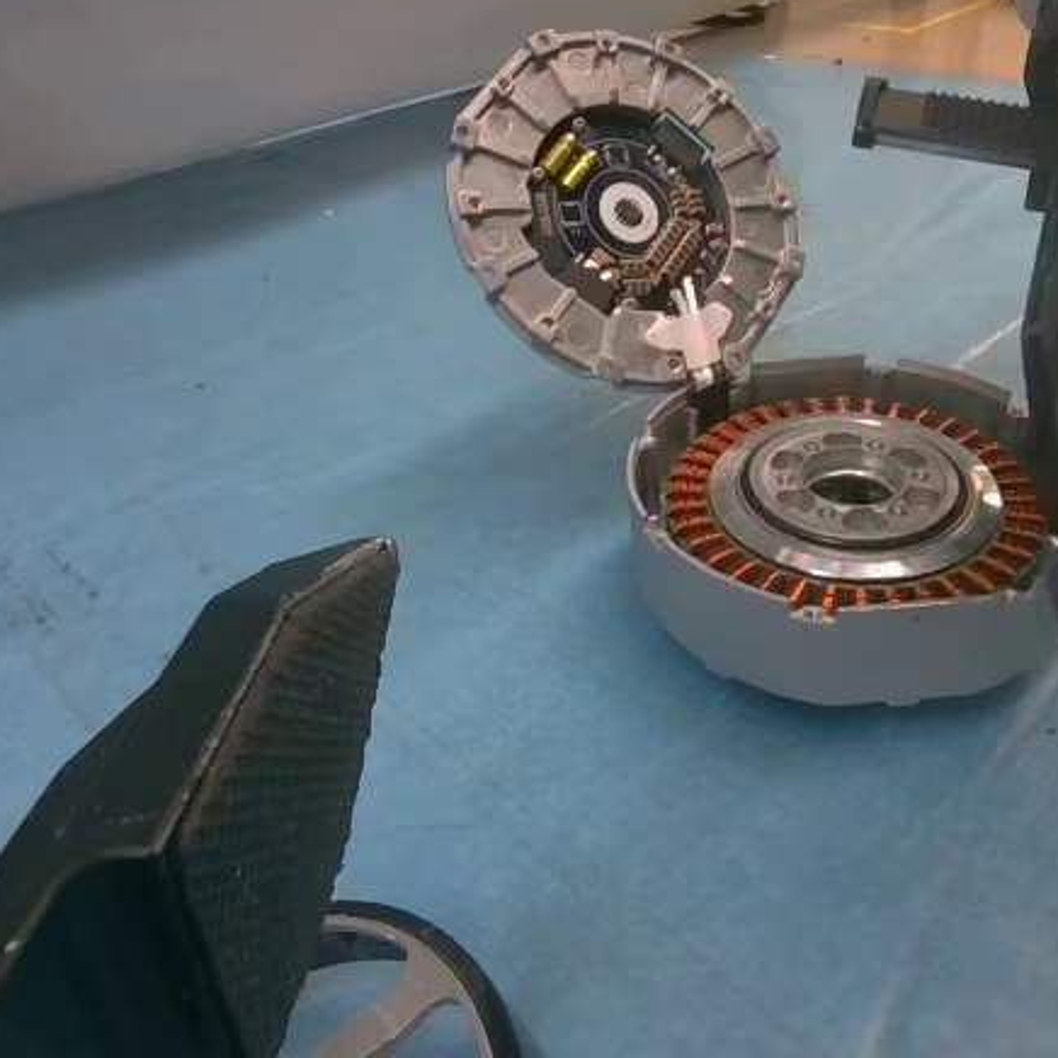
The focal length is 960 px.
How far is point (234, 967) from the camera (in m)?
0.065
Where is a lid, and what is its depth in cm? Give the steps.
Position in the image: (622, 209)
Endpoints: (484, 87), (763, 332)
Span in pixels = √((763 - 484)² + (332 - 87)²) = 371 px
True span ≈ 8.6 cm
Distance = focal length × true span / span in pixels = 960 × 8.6 / 371 = 22.3 cm
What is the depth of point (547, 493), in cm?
24.6
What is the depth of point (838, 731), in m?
0.177
